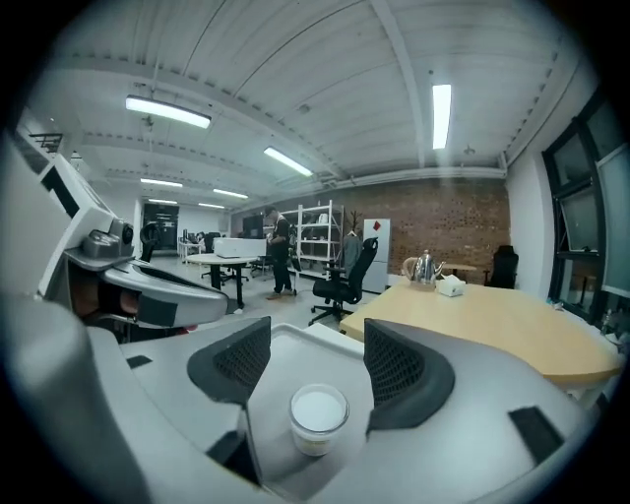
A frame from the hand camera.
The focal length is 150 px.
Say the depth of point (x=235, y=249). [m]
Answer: 1.808 m
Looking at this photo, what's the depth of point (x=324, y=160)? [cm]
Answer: 291.1 cm
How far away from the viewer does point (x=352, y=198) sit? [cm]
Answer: 365.8 cm
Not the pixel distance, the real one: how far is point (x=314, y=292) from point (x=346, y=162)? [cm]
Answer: 296.6 cm
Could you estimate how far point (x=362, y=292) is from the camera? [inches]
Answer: 113.9 in
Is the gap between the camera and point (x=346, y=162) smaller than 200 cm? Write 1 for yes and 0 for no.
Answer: 0
